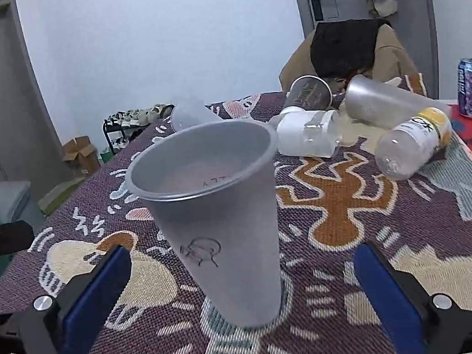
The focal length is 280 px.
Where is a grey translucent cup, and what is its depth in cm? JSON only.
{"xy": [223, 216], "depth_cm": 13.0}
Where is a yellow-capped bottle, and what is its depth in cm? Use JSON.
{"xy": [416, 142], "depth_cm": 29.1}
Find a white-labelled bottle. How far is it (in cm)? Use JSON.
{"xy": [310, 133], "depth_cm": 38.6}
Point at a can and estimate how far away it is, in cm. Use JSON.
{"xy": [471, 87], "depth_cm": 38.7}
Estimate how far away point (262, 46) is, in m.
1.749
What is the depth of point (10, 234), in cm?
12.4
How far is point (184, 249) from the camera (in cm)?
14.8
